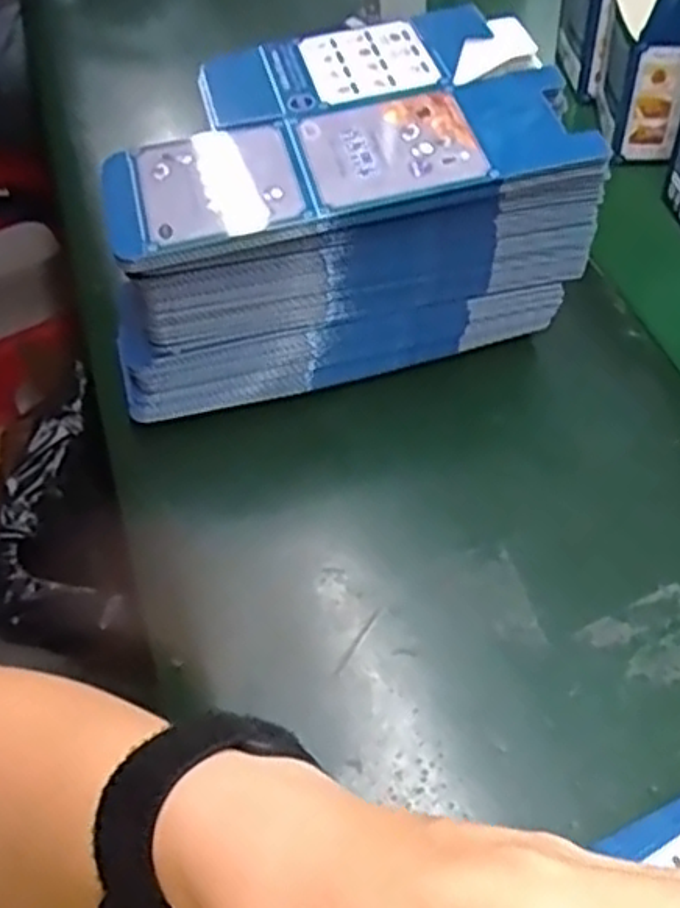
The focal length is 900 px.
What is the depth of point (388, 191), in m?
0.440
